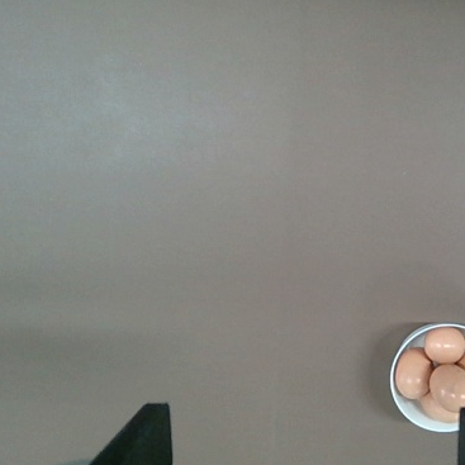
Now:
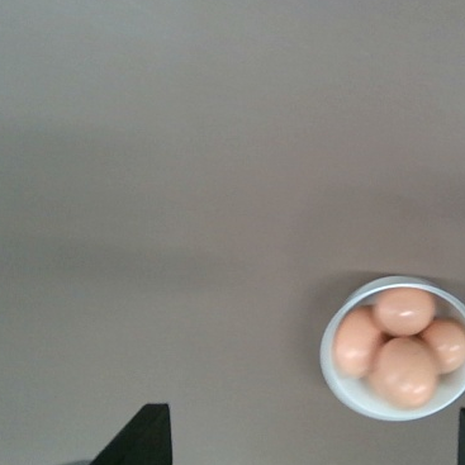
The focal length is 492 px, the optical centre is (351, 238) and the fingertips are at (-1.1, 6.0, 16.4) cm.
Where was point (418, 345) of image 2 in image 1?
[458, 368]
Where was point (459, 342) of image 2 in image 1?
out of view
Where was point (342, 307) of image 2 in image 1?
[400, 347]
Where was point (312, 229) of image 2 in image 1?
[375, 293]
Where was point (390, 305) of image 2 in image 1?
[434, 341]
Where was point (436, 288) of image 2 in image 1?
out of view
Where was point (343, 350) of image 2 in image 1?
[404, 377]
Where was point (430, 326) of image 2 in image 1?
[464, 355]
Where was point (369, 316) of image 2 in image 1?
[420, 352]
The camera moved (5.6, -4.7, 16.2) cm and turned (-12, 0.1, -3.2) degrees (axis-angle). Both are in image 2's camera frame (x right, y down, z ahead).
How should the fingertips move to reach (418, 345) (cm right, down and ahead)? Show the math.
Same point in image 1: (458, 368)
Lens distortion: small
Corrected for the turn = (458, 368) rotated by (12, -0.1, 3.2) degrees = (449, 268)
Parallax in y = 268 - 345 = -77 px
Pixels from centre = 268 - 238 = 30 px
Depth = (focal length · move down - pixels from centre · move ahead) / parallax = (492 · (-4.7) - 30 · 16.2) / (-77) = (-2312.4 - 486) / (-77) = -2798.4 / (-77) = 36.3 cm
Right of the camera = (x - centre x) · depth / focal length = (418 - 351) · 36.3 / 492 = 4.9 cm
Down from the camera = (y - centre y) · depth / focal length = (345 - 238) · 36.3 / 492 = 7.9 cm
From the fingertips = (right, down, depth) - fingertips = (4.9, 7.9, 36.3) - (-1.1, 6.0, 16.4) = (6.0, 1.9, 19.9) cm
Between the fingers? no
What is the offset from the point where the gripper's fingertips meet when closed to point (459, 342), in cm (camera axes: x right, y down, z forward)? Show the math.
Same point in image 1: out of view, so can't triangulate
Depth by eye ≈ 37.4 cm
Right of the camera = (x - centre x) · depth / focal length = (459 - 351) · 37.4 / 492 = 8.2 cm
Down from the camera = (y - centre y) · depth / focal length = (342 - 238) · 37.4 / 492 = 7.9 cm
From the fingertips = (right, down, depth) - fingertips = (8.2, 7.9, 37.4) - (-1.1, 6.0, 16.4) = (9.3, 1.9, 21.0) cm
Between the fingers? no
